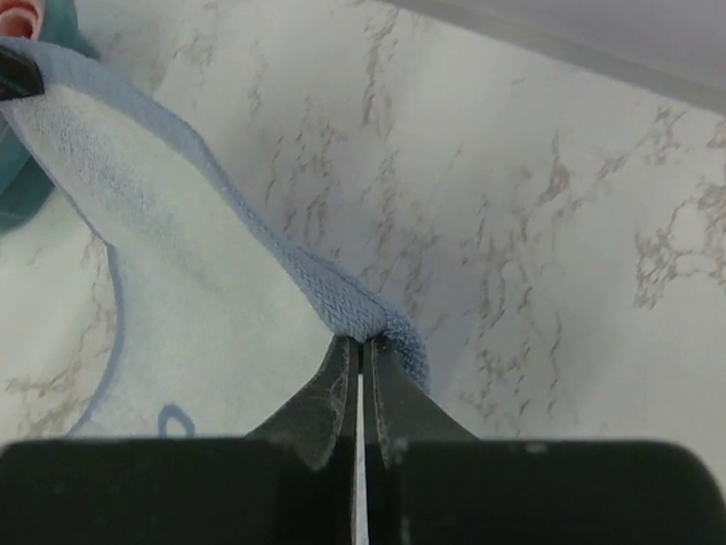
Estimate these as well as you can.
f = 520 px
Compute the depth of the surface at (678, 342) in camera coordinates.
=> It's about 30.9 cm away.
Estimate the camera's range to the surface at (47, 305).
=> Roughly 43.0 cm.
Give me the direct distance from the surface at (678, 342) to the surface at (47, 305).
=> My estimate is 46.5 cm.
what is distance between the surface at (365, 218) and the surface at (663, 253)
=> Around 19.6 cm, point to point.
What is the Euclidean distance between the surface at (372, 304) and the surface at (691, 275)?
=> ~26.6 cm
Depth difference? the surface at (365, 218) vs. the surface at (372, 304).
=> 23.9 cm.
